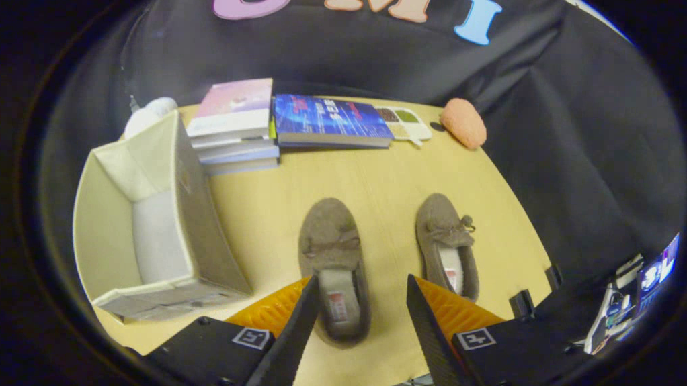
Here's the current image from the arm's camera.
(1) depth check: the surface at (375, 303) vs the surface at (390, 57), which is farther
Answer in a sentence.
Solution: Ranking the surface at (375, 303) and the surface at (390, 57) by depth, the farther comes out as the surface at (390, 57).
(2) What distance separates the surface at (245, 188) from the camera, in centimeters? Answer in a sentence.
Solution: Looking through the camera, the surface at (245, 188) is about 36.6 cm away.
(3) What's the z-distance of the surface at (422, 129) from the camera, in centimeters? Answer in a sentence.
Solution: The camera's distance to the surface at (422, 129) comes out to 57.2 cm.
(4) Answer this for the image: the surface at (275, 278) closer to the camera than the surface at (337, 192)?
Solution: yes
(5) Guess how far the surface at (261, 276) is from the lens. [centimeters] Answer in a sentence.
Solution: The camera is separated from the surface at (261, 276) by 26.9 cm.
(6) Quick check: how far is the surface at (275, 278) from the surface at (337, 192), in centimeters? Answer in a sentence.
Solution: The straight-line distance between the surface at (275, 278) and the surface at (337, 192) is 19.9 cm.
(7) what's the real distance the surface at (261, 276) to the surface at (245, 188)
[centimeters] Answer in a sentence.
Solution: The direct distance between the surface at (261, 276) and the surface at (245, 188) works out to 18.0 cm.
